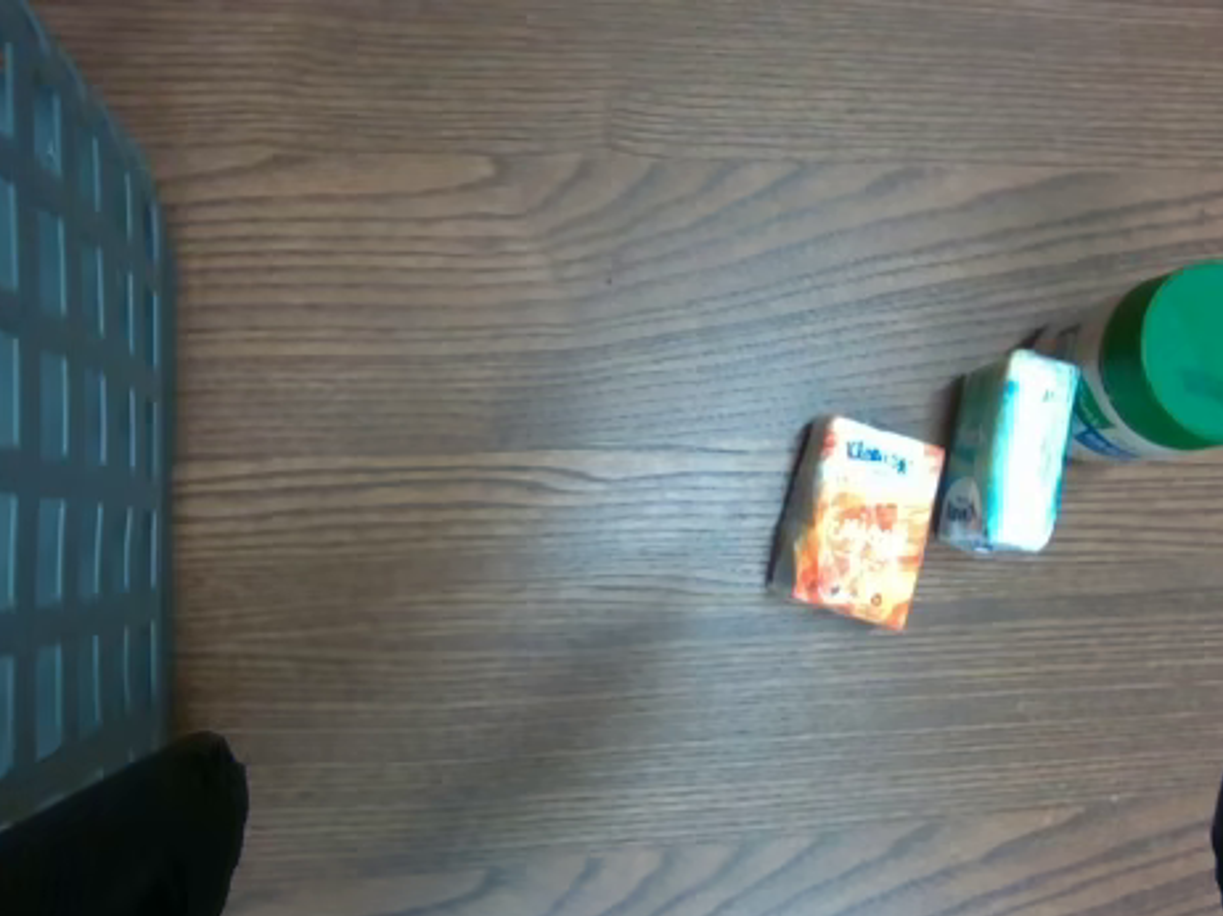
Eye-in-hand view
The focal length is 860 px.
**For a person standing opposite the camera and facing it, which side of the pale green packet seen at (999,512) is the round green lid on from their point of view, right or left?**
left

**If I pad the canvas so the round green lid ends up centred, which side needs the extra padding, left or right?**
right

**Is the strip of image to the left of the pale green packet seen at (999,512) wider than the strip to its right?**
yes

